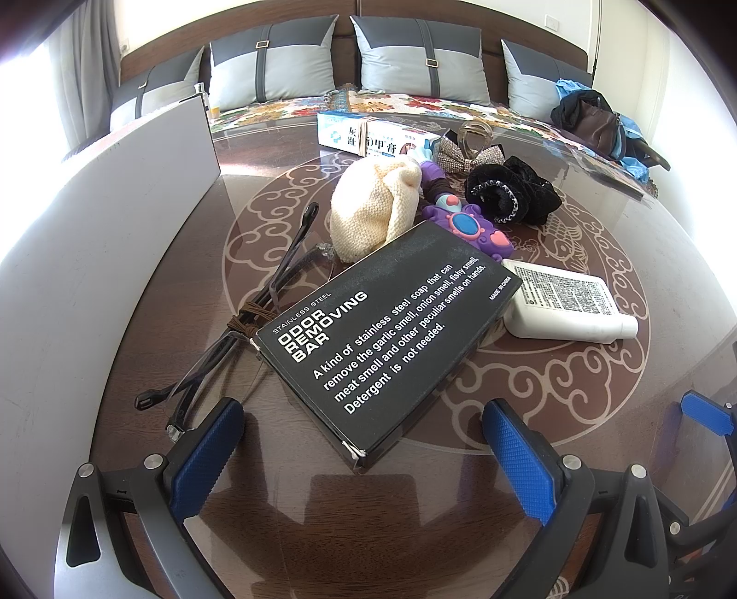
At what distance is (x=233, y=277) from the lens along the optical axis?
0.16 metres

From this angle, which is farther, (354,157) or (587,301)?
(354,157)

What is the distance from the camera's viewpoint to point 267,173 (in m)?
0.25

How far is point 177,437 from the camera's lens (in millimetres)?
103

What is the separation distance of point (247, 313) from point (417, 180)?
10.9 cm

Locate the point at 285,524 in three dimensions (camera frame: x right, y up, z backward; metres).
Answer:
(-0.029, -0.079, -0.086)

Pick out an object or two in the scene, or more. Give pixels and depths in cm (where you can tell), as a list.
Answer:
- dark bag (599, 125)
- black scrunchie (511, 189): 15.3 cm
- toothpaste box (369, 134): 23.7 cm
- purple toy (465, 226): 15.7 cm
- grey-white storage box (106, 258)
- silver bow (461, 155): 22.7 cm

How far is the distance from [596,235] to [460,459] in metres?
0.26

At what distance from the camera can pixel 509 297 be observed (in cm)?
10.6

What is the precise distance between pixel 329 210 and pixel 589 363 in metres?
0.20

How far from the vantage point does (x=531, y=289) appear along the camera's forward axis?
13.2 centimetres

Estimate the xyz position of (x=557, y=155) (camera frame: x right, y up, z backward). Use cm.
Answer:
(34.5, 28.8, -34.6)

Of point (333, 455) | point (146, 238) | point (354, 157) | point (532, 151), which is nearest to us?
point (333, 455)

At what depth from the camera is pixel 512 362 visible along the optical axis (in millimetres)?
127

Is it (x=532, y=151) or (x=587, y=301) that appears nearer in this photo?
(x=587, y=301)

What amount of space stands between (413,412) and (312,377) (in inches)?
1.30

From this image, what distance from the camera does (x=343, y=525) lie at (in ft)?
0.28

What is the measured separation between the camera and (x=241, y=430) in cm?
10.5
